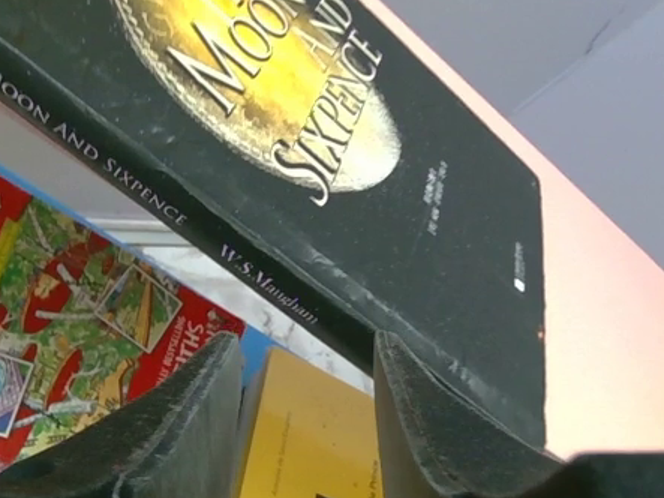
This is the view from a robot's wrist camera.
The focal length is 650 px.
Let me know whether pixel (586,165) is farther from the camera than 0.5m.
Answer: Yes
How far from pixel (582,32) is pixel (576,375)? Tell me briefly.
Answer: Roughly 0.544m in a straight line.
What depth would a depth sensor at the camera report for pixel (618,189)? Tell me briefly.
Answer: Maybe 0.706m.
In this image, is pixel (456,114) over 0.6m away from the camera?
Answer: No
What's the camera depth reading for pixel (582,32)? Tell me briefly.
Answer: 0.694m or so.
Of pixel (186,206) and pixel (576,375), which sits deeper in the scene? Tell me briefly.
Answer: The more distant is pixel (576,375).
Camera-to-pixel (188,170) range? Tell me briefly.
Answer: It's roughly 0.153m from the lens.
